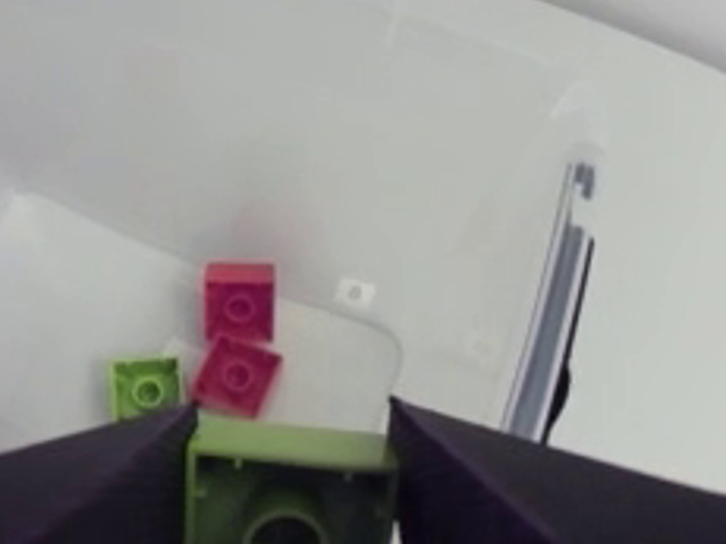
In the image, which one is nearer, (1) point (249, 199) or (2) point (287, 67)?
(2) point (287, 67)

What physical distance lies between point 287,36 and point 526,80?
3.10 inches

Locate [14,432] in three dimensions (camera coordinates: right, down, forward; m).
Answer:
(-0.163, 0.078, 0.303)

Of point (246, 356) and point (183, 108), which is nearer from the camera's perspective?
point (183, 108)

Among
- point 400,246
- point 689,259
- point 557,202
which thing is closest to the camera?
point 557,202

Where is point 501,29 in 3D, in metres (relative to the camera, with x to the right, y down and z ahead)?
(0.095, -0.162, 0.457)

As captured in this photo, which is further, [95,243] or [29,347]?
[95,243]

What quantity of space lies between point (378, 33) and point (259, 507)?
0.160 m

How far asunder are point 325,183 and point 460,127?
68 mm

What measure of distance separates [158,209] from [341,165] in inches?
4.26

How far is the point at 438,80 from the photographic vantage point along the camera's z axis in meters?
0.218

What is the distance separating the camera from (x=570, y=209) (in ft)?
0.631

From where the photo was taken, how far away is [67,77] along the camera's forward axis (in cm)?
27.3

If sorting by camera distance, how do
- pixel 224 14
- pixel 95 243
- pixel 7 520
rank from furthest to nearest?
pixel 95 243 > pixel 224 14 > pixel 7 520

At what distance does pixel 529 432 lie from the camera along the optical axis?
16.3 centimetres

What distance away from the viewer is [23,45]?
26.4cm

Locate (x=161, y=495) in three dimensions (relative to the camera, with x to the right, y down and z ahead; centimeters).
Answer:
(-2.4, 2.7, 8.2)

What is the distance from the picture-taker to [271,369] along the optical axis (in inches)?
12.33

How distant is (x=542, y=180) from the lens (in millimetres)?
209

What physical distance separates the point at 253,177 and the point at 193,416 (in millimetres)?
201

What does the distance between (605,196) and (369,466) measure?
346 millimetres

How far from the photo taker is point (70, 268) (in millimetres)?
346

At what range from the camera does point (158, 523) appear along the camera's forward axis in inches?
3.15
